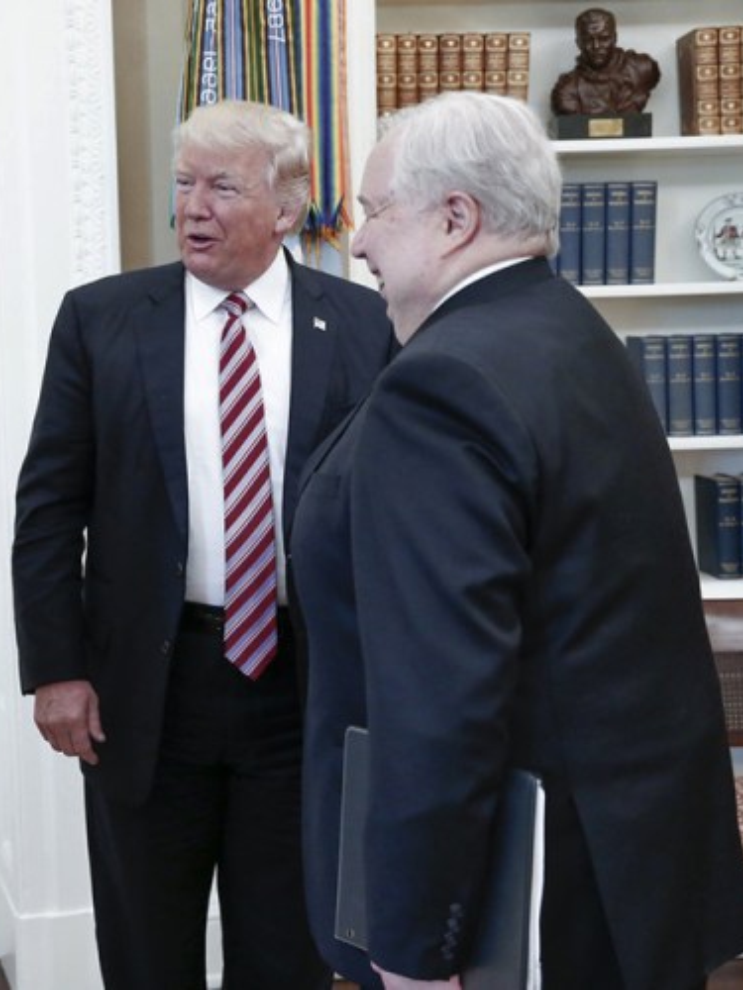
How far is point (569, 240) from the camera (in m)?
3.525
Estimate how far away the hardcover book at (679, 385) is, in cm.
355.5
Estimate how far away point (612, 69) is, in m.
3.502
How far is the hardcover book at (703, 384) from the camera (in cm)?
354.7
